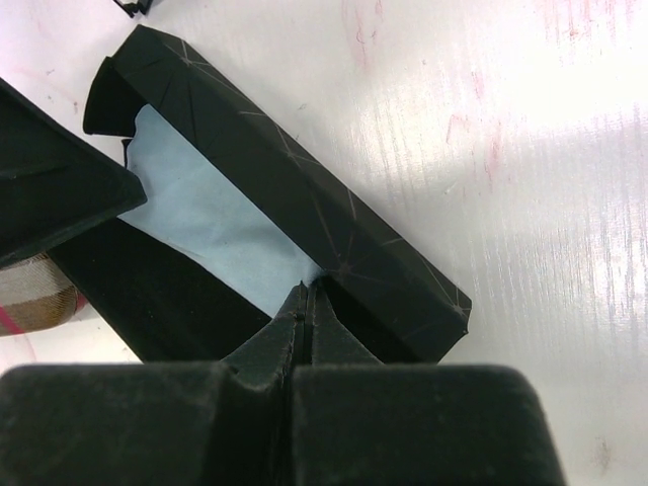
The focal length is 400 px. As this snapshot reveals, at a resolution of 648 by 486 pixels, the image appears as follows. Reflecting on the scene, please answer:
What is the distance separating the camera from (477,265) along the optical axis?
0.141 meters

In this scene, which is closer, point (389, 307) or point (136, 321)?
point (389, 307)

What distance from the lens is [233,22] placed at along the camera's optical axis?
0.160m

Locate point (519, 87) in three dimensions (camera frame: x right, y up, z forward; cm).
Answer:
(6.1, 5.0, 12.5)

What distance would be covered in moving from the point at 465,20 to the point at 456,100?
25mm

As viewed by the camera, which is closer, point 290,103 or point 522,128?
point 522,128

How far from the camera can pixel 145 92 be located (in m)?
0.146

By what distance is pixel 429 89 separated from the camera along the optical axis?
13.6cm

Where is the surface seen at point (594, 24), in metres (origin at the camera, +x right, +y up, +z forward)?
(0.078, 0.064, 0.115)

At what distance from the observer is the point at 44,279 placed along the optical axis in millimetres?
196

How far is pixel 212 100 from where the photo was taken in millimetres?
141

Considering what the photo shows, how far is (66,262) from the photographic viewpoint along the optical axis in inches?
6.68

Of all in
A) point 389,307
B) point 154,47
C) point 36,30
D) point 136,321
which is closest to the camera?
point 389,307

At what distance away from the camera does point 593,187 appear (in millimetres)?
122

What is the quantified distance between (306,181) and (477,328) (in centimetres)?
8.2

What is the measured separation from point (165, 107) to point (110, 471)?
0.140 m

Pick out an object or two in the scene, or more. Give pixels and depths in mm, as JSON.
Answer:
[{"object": "case wall", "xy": [304, 203], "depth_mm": 132}]

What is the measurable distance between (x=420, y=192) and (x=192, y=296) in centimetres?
10.8
